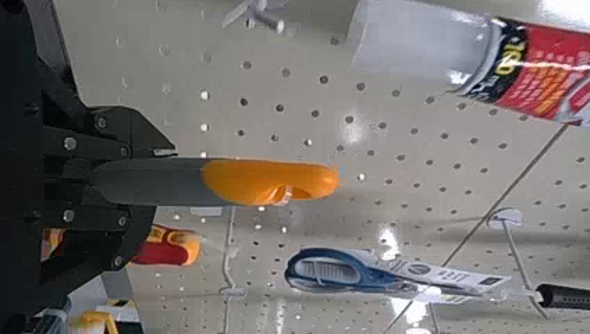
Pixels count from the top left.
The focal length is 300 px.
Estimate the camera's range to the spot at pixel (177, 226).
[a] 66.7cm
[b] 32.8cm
[b] 32.8cm
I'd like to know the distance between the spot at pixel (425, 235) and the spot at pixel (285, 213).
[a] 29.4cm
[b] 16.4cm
[b] 16.4cm
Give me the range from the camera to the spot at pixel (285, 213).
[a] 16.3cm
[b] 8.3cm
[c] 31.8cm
[c] 31.8cm
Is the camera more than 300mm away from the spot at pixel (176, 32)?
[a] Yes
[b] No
[b] No
